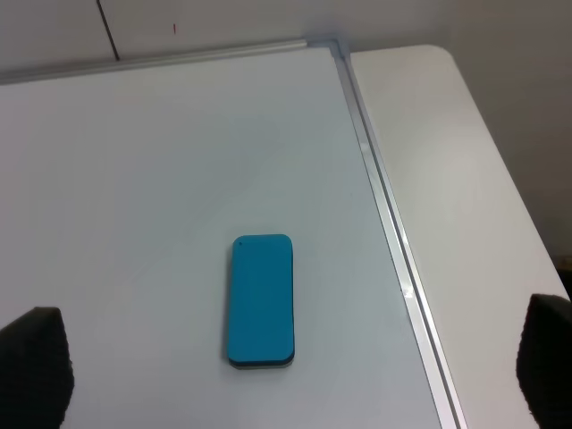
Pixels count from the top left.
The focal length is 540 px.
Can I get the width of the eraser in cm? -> Looks like 5.3 centimetres.
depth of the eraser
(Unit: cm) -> 43.9 centimetres, roughly.
